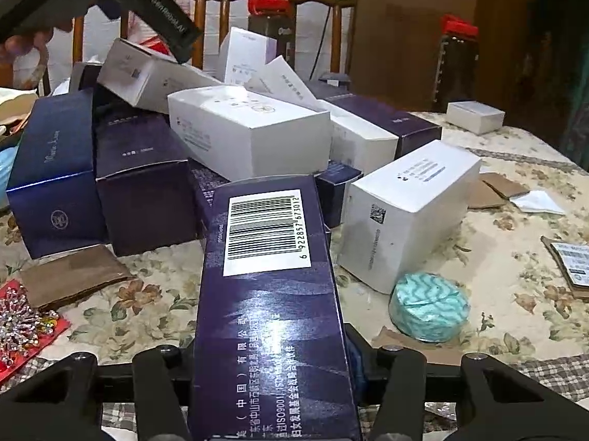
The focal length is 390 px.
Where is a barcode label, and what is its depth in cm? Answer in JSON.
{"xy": [268, 232], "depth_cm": 12.8}
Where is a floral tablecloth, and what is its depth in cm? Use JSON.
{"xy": [529, 296], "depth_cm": 21.9}
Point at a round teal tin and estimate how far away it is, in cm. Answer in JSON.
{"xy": [428, 307], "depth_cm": 18.5}
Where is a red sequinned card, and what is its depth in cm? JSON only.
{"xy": [3, 325], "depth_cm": 16.7}
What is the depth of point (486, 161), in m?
0.413
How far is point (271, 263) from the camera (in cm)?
11.7
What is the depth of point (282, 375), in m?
0.089
